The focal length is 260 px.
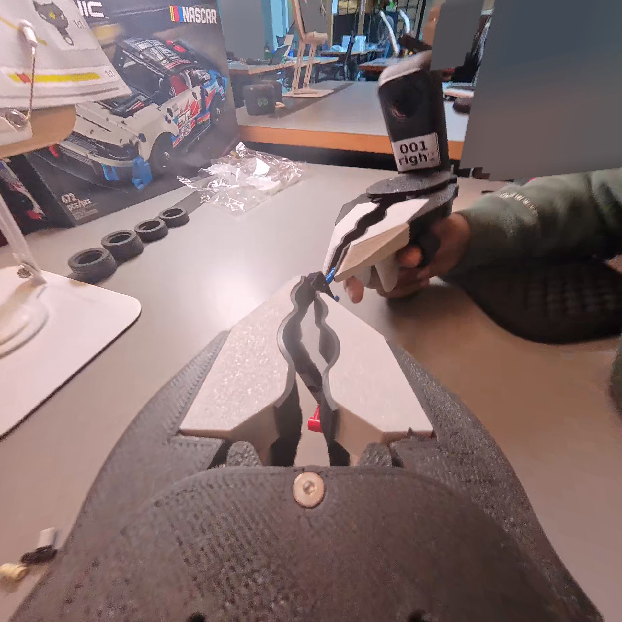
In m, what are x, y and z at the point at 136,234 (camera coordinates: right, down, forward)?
(-0.252, -0.111, 0.377)

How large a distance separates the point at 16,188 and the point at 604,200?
717 millimetres

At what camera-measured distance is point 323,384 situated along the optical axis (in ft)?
0.252

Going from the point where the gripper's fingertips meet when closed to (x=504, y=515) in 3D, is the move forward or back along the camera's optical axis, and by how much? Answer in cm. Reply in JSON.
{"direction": "back", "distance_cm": 10.3}

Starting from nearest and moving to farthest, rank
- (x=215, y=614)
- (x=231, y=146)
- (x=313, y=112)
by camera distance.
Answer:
(x=215, y=614), (x=231, y=146), (x=313, y=112)

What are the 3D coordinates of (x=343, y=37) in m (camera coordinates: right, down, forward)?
(0.610, -5.081, 4.840)

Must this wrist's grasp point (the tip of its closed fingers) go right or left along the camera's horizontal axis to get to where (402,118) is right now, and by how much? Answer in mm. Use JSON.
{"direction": "right", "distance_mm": 75}

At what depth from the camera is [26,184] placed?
363 millimetres

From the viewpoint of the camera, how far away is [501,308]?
0.265 meters

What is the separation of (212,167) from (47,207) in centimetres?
27.6

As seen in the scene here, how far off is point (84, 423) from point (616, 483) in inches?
14.75

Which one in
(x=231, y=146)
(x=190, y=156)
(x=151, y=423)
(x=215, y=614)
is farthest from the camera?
(x=231, y=146)

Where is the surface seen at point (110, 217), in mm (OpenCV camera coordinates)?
(-335, -156, 437)

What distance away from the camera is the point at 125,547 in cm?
4.3

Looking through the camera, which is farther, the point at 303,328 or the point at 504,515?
the point at 303,328

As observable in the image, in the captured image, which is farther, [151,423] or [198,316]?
[198,316]

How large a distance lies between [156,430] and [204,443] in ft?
0.043

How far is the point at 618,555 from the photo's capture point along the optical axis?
14.8 centimetres

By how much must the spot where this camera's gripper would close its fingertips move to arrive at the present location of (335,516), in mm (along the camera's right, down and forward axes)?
(4, 51, -106)

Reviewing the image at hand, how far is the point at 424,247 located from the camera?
0.204 metres

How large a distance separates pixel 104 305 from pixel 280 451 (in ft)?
0.815

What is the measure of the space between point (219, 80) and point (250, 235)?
1.174 ft

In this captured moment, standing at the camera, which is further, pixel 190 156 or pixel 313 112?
pixel 313 112

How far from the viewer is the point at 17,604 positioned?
0.439ft

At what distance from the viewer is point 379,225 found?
0.189 metres

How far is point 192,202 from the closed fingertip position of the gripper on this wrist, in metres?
0.429

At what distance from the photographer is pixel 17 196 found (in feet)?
1.223
